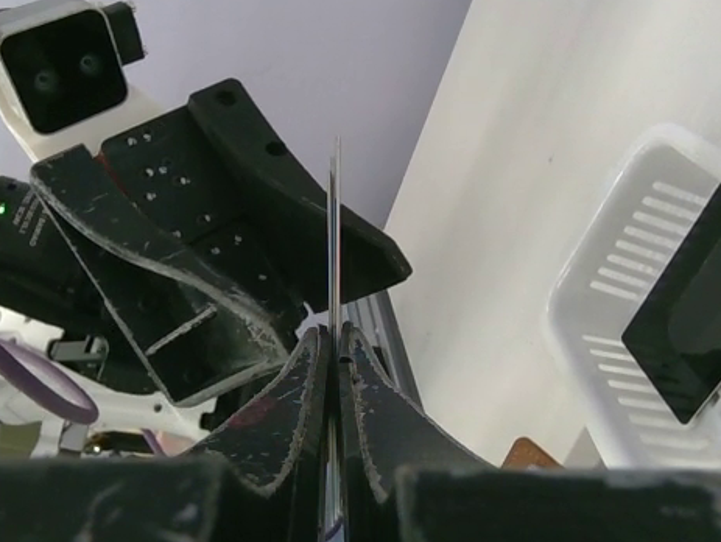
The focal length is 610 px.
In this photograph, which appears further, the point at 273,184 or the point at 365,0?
the point at 365,0

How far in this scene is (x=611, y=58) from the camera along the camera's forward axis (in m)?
0.35

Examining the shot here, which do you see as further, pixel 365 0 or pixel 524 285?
pixel 365 0

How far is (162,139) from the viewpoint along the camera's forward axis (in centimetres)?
23.4

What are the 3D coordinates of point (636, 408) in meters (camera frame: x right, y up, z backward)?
(0.109, -0.054, -0.241)

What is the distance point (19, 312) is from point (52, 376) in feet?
0.26

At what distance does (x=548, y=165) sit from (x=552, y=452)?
0.581ft

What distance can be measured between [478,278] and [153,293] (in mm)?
285

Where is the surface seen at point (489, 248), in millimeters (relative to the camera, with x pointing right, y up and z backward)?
(94, 16, -444)

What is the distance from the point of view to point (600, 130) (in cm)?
34.2

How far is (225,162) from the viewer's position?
231mm

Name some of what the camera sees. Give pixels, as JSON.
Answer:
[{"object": "black credit card", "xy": [334, 221]}]

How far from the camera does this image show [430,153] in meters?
0.63

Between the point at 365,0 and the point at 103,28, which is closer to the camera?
the point at 103,28

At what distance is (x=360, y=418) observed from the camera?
3.52 inches

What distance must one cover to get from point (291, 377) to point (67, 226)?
14.2 centimetres

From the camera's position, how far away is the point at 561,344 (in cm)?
26.8

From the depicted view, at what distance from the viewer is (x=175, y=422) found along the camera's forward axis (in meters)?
0.47
